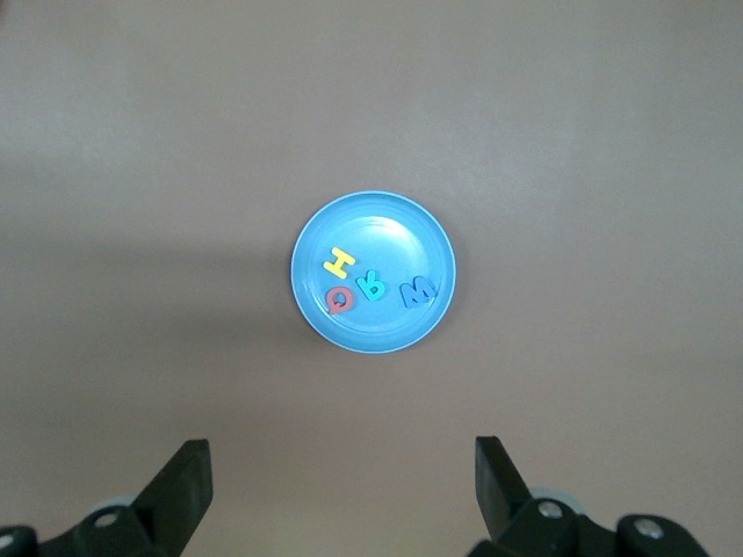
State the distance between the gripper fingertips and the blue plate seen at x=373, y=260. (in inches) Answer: 15.9
